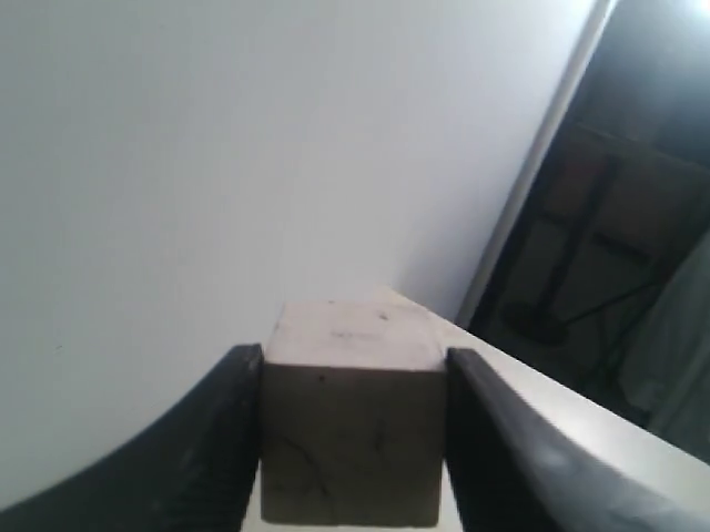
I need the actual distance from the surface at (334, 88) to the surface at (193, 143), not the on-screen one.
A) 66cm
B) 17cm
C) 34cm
B) 17cm
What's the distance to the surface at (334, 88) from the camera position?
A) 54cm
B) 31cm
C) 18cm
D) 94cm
A) 54cm
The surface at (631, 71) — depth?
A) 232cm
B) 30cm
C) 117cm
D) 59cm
A) 232cm
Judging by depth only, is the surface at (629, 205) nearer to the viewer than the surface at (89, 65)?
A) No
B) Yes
A) No
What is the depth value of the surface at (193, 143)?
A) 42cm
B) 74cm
A) 42cm
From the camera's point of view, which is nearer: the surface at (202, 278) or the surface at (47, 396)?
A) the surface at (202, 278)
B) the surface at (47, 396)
B) the surface at (47, 396)
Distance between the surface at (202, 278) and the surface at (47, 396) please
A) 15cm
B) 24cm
A) 15cm
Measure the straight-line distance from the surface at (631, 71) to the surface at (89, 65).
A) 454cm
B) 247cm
B) 247cm
